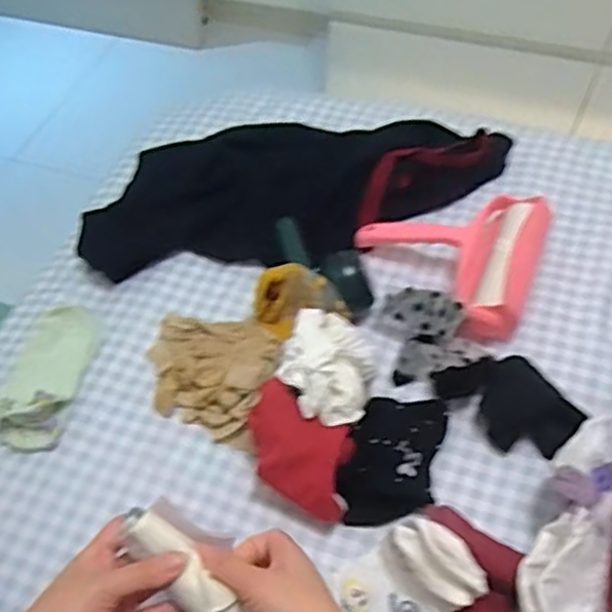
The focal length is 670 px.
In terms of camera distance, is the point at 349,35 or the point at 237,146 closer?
the point at 237,146

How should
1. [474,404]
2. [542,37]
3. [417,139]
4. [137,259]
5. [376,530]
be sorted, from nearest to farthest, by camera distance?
[376,530] → [474,404] → [137,259] → [417,139] → [542,37]

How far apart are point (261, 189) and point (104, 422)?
32.6 centimetres

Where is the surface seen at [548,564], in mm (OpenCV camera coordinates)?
(191, 203, 514)

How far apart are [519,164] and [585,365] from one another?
0.305 metres

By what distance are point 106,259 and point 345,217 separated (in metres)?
0.281

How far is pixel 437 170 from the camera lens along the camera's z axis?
844mm

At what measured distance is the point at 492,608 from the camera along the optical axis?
20.33 inches

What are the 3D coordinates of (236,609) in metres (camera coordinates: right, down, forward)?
(-0.046, 0.201, 0.416)

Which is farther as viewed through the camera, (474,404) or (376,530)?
(474,404)

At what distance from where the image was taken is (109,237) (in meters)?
0.766

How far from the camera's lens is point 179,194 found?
30.74 inches

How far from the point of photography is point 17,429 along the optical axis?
1.999 feet

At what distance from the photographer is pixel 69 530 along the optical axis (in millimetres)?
571

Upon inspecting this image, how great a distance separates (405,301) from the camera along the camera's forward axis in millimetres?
708

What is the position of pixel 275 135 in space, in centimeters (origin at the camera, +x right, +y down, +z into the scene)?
(-3.8, -19.4, 82.0)

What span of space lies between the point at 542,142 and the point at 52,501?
73.8cm

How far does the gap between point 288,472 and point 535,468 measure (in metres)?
0.238

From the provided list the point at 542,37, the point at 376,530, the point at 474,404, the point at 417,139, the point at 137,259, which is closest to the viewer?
the point at 376,530

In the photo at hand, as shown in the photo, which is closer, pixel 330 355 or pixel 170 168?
pixel 330 355

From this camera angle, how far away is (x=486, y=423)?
2.122 ft

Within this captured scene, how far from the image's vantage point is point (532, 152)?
0.909m

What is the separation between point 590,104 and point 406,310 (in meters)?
1.116
